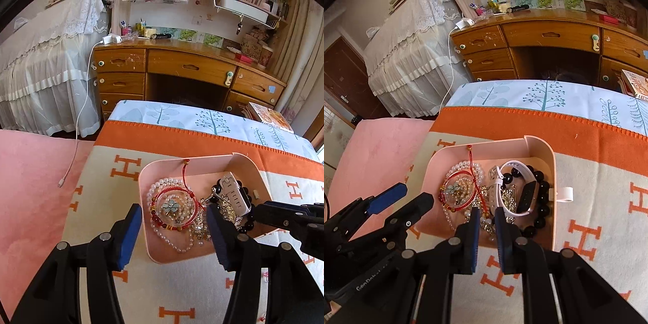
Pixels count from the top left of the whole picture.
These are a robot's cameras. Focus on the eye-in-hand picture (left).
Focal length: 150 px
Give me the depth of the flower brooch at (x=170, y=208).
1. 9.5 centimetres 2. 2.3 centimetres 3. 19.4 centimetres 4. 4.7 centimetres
3
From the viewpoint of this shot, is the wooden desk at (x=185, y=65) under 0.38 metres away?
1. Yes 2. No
2
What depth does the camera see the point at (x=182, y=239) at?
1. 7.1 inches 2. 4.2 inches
1
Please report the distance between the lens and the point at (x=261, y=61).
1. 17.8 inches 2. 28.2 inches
2
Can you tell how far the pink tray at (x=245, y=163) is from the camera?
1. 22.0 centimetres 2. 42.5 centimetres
1
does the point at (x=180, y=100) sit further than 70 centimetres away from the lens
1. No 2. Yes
2
